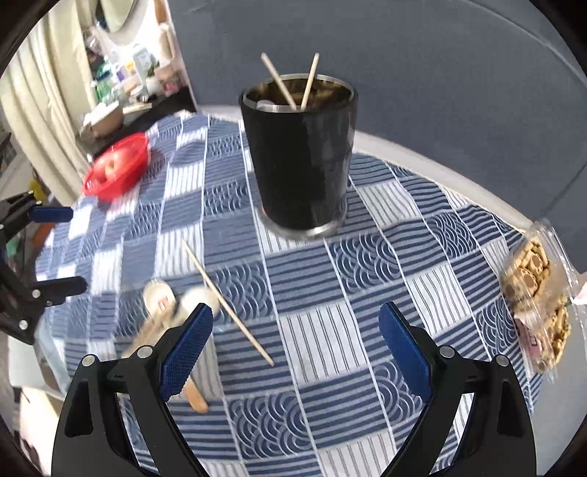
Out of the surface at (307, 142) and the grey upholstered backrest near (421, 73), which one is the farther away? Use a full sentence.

In terms of distance to the camera, between the surface at (307, 142) and the grey upholstered backrest near (421, 73) the larger belongs to the grey upholstered backrest near (421, 73).

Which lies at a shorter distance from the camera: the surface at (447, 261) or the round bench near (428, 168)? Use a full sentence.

Between the surface at (447, 261) and the round bench near (428, 168), the one closer to the camera is the surface at (447, 261).

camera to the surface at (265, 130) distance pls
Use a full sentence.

From where the picture was taken, the surface at (265, 130) is about 161 millimeters away.

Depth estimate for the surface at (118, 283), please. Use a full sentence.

The image puts the surface at (118, 283) at a depth of 253 millimeters.

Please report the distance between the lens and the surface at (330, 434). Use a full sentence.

Looking through the camera, the surface at (330, 434) is about 156 millimeters away.

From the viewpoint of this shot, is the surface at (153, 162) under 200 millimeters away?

No

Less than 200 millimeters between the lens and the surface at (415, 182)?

No

